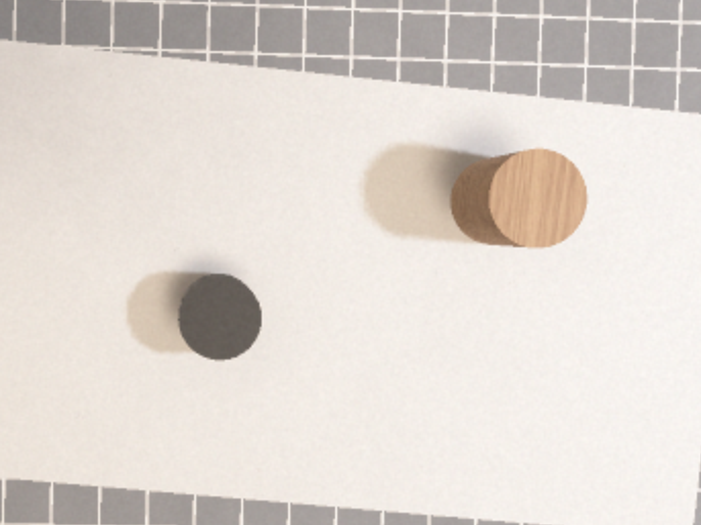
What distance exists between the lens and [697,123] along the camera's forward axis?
1.585ft

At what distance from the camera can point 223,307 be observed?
418mm

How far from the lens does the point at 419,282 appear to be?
46.3 centimetres

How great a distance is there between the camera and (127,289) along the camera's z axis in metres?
0.438

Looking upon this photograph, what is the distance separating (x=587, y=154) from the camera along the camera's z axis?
47.4cm
